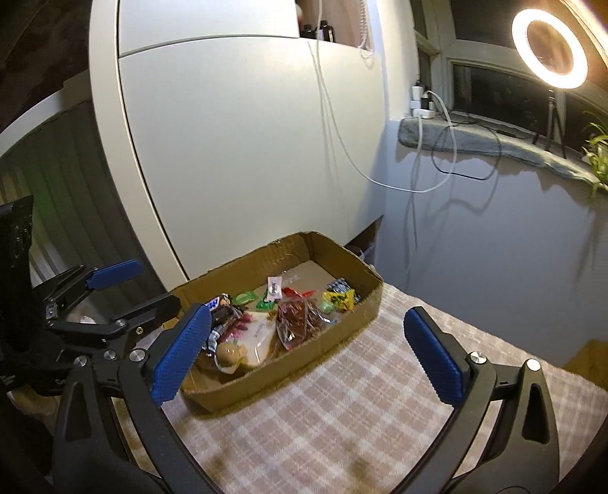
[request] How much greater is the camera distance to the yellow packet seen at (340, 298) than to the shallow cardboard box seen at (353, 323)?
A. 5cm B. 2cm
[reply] A
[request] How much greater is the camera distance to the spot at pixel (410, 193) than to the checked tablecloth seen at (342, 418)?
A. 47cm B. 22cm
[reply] A
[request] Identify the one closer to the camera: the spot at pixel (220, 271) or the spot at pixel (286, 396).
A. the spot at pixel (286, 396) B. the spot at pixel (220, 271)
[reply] A
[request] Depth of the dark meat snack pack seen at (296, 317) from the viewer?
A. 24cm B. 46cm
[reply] A
